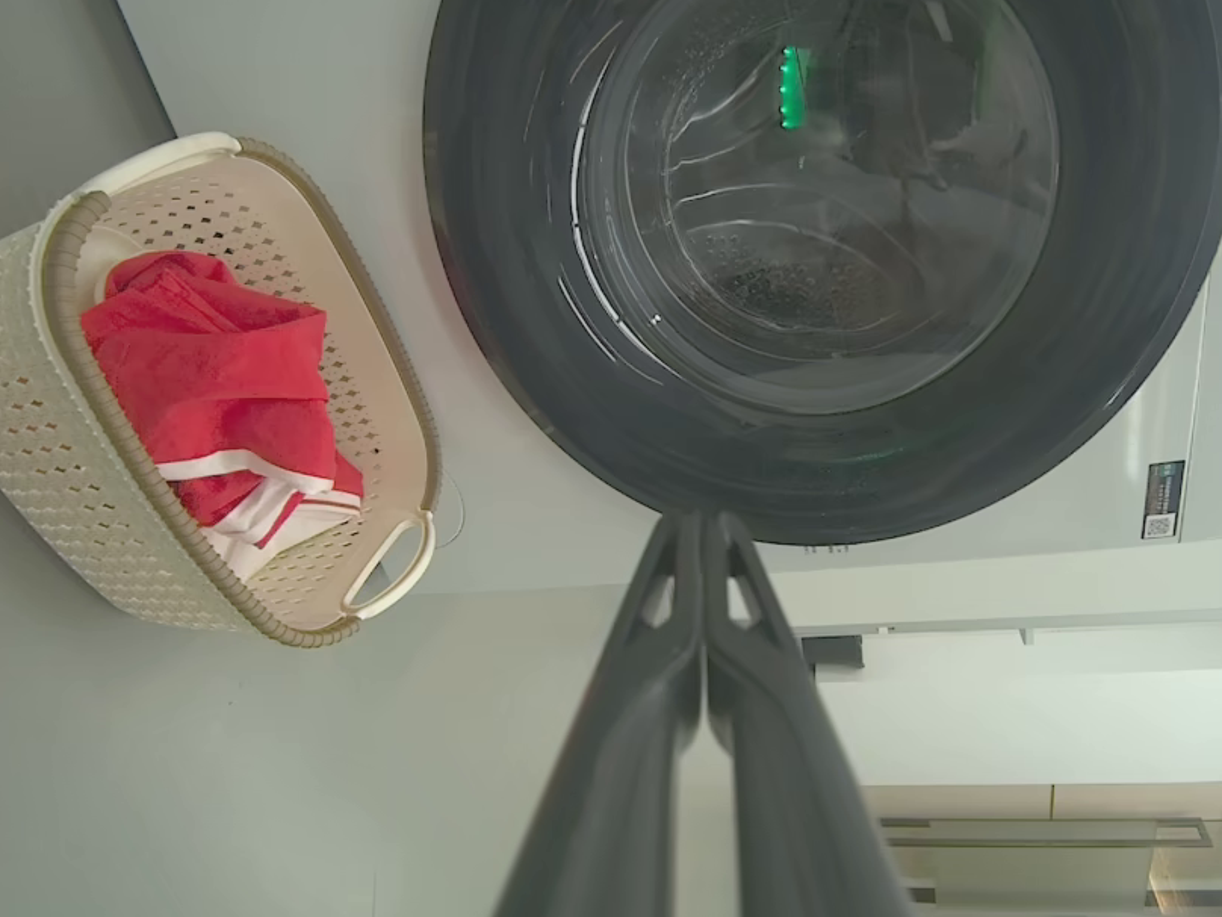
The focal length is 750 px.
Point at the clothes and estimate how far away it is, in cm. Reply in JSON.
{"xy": [220, 385], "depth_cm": 41.9}
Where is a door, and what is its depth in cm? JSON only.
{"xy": [504, 248], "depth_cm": 48.8}
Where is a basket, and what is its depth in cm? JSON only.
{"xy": [5, 385], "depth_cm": 35.0}
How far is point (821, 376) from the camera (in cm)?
55.2
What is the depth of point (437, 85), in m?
0.451
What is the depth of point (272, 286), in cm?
49.9
